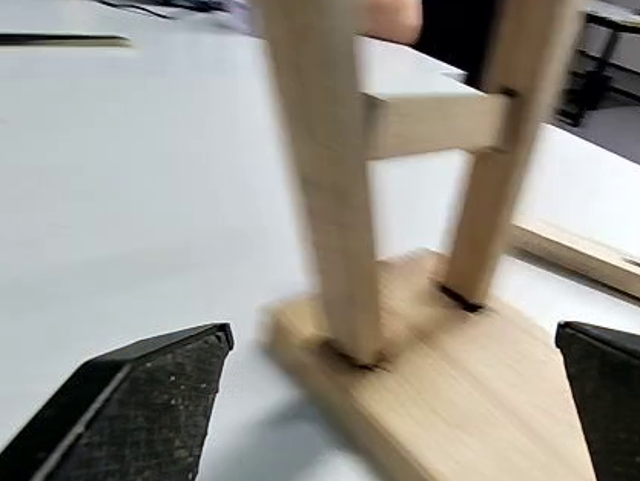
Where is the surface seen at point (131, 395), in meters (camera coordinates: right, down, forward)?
(-0.026, 0.022, 0.066)

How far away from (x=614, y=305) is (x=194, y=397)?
359mm

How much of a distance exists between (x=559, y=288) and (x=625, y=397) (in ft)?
1.04

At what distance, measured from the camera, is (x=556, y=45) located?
214mm

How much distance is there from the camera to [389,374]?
8.55 inches

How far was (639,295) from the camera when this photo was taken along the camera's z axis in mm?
341

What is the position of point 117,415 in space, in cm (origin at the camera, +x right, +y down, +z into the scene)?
(-2.7, 2.3, 6.3)

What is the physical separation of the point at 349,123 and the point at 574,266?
11.54 inches

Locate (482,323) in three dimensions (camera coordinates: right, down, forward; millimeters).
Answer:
(98, 50, 268)

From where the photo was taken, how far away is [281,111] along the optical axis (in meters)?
0.17

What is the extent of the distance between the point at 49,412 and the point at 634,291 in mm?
400

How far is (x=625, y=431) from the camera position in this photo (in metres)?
0.06

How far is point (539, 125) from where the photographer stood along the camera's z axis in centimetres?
22.8

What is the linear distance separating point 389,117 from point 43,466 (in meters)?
0.14

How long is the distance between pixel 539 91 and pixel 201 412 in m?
0.21

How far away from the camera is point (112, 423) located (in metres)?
0.06

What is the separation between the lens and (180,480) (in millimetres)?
78

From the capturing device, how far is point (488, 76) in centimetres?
23.1
